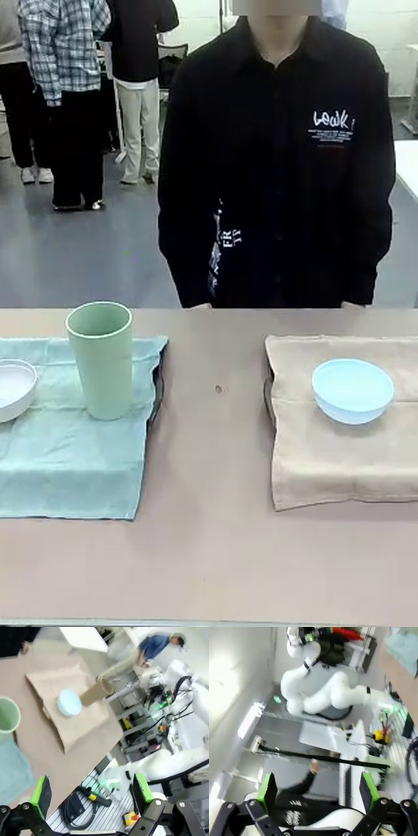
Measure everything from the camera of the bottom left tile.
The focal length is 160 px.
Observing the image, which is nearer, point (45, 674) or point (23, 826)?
point (23, 826)

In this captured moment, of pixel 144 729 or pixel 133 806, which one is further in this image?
pixel 144 729

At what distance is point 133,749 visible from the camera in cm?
247.7

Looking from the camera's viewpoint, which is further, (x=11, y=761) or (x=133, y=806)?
(x=133, y=806)

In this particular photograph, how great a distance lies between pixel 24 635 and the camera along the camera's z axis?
1.956ft

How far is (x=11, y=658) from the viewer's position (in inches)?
21.24

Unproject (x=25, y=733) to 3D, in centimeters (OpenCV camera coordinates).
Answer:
(-27.1, 0.6, 50.1)

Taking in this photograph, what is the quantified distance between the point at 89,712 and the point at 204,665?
3.886 metres

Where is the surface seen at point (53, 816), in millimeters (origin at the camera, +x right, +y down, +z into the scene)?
(-223, 371, 598)

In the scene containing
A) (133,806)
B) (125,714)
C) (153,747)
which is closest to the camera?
(133,806)

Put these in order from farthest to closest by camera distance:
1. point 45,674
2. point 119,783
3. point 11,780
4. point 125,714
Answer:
point 125,714 → point 119,783 → point 45,674 → point 11,780

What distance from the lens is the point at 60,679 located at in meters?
0.705

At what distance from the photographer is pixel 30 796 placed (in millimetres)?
431

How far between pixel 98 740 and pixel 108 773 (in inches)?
10.58

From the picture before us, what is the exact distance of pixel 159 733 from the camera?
2.203 meters

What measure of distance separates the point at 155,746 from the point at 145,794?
3.018 metres

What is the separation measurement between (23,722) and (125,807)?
0.847m

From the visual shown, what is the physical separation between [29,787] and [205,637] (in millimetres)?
4364

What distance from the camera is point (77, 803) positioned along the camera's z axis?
0.710 m

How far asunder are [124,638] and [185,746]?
2.796 meters

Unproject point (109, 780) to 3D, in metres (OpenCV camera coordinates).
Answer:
(0.033, 0.292, 0.914)

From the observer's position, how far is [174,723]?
2384mm

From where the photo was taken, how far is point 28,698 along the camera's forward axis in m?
0.556
